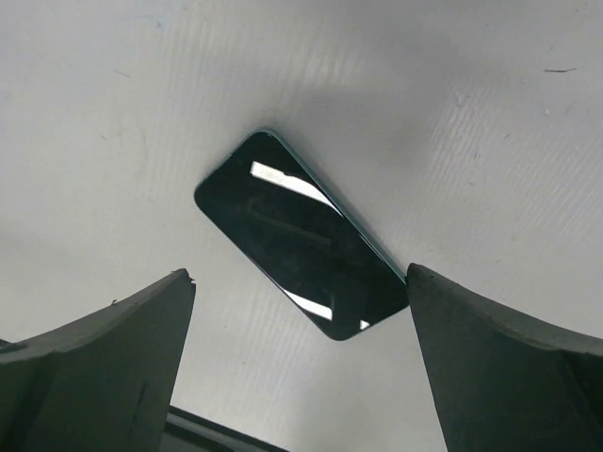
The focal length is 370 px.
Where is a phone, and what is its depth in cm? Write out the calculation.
Pixel: (262, 197)
Endpoints: (226, 160), (385, 318)
Size in pixels = √((385 − 226)² + (318 − 160)²) = 224 px
Real size ≈ 14.4 cm
Distance from the camera = focal length × real size / size in pixels = 370 × 14.4 / 224 = 23.8 cm
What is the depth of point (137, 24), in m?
0.202
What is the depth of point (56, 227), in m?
0.269
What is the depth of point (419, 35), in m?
0.181
